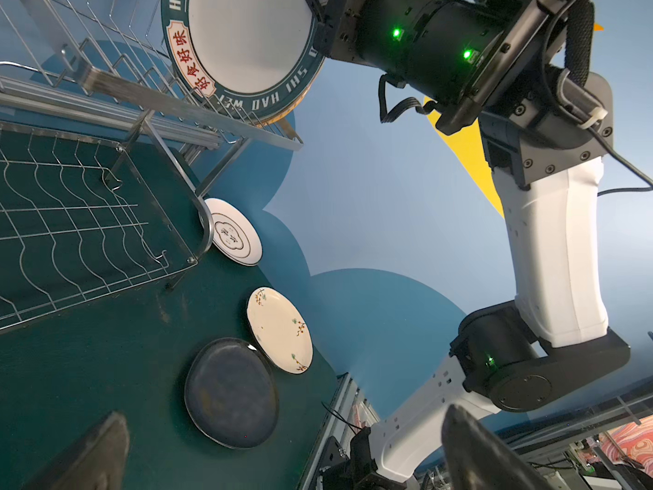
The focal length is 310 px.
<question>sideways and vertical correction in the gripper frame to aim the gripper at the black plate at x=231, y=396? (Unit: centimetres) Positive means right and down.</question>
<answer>(-8.0, 33.7)</answer>
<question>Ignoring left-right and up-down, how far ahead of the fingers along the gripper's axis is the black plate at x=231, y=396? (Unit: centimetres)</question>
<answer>28.4</answer>
